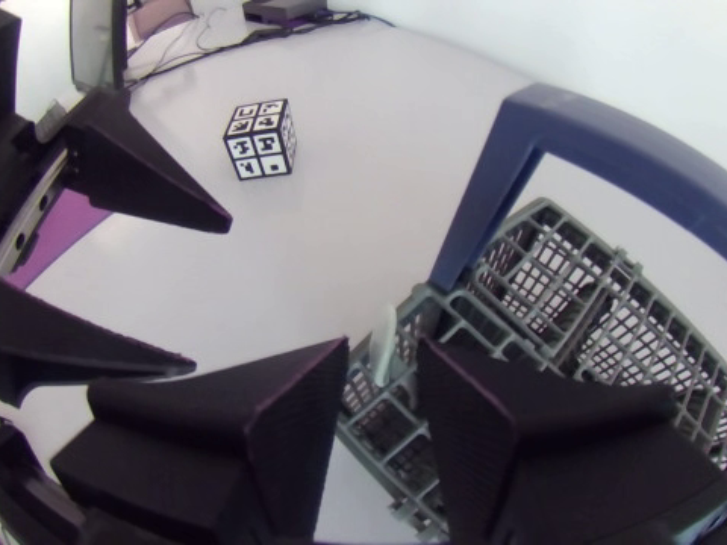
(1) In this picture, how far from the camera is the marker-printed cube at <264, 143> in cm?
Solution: Roughly 31.4 cm
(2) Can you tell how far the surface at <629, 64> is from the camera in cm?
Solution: Roughly 31.3 cm
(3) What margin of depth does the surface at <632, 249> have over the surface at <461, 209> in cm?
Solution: Roughly 18.3 cm
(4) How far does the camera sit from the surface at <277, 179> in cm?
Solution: Roughly 34.9 cm
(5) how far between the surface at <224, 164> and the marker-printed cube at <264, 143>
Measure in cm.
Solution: Roughly 8.8 cm
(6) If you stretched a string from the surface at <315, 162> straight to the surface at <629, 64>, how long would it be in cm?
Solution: Roughly 46.7 cm
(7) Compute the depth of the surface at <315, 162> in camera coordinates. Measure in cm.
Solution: Roughly 35.8 cm
